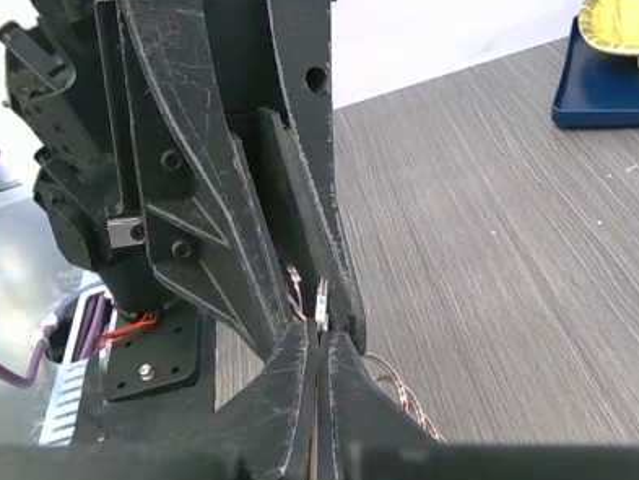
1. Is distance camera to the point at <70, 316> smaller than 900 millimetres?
Yes
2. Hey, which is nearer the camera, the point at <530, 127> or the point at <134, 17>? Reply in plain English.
It's the point at <134, 17>.
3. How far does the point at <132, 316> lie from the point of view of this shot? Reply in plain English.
Estimated at 483 millimetres.
